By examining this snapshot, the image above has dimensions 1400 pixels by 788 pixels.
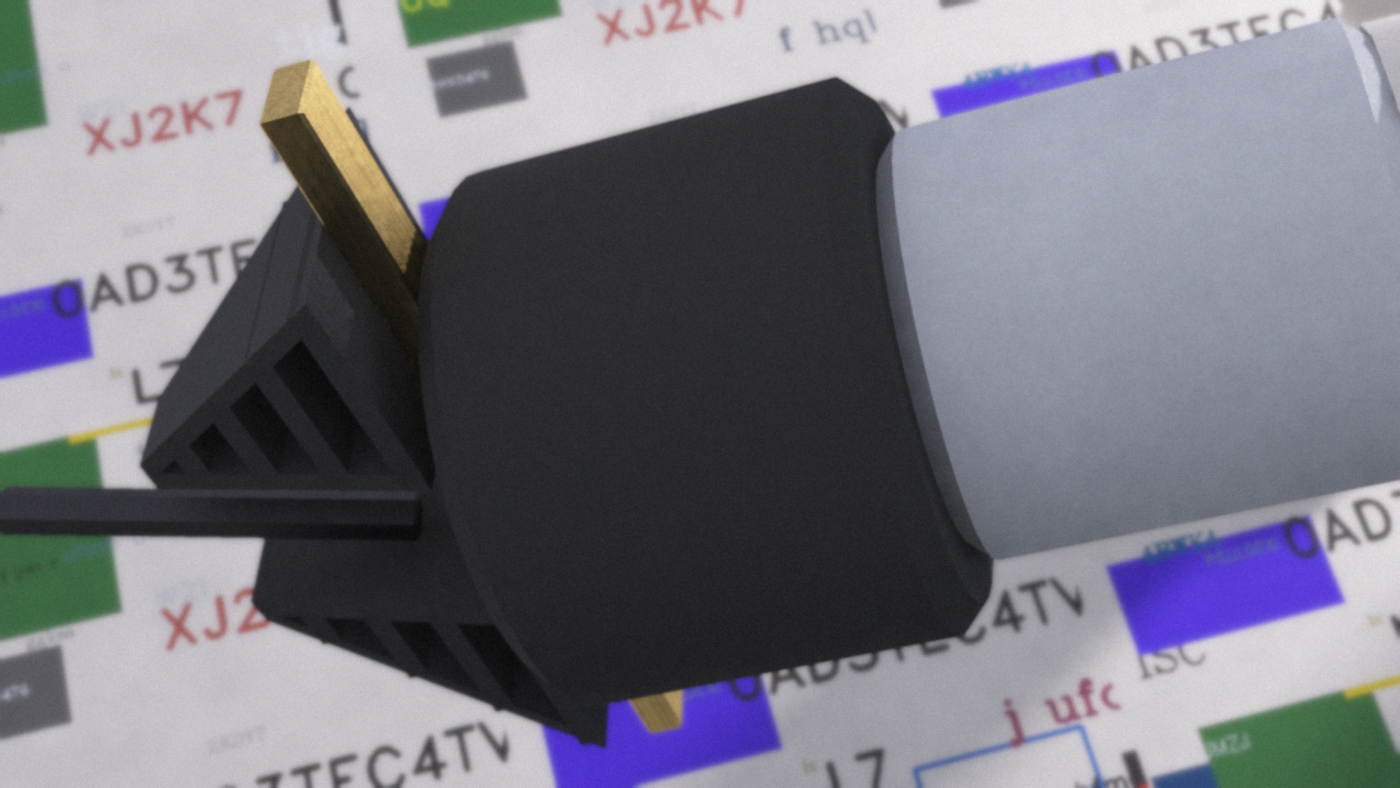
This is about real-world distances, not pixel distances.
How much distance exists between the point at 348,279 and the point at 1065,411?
0.298 feet

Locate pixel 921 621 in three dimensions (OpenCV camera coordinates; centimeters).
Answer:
(2.8, 2.9, 25.6)

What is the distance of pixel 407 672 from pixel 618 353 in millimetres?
86

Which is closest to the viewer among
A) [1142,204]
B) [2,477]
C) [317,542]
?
[1142,204]

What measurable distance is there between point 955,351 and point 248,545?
0.499 meters

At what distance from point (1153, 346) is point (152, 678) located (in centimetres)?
51.4

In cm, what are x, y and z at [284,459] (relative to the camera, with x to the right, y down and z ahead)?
(-5.7, 0.9, 27.6)

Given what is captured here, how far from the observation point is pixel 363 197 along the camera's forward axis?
25.1 centimetres

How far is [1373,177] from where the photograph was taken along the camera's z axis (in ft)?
0.758

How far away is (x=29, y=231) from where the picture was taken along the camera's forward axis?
75.3 centimetres

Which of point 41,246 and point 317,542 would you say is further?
point 41,246

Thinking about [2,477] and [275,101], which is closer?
[275,101]

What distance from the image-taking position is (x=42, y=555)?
2.296 ft

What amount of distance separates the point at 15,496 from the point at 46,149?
50.4cm

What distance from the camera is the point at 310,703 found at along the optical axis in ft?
2.226

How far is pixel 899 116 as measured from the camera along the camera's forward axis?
0.778m

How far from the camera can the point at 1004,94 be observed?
30.81 inches

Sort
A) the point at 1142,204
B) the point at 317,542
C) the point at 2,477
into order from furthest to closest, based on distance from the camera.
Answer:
the point at 2,477
the point at 317,542
the point at 1142,204

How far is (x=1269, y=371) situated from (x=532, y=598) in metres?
0.094

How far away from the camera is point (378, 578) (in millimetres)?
300

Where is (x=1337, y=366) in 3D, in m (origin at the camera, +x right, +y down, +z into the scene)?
(0.074, -0.003, 0.235)

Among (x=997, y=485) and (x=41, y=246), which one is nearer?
(x=997, y=485)

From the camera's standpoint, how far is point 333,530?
29.8 centimetres
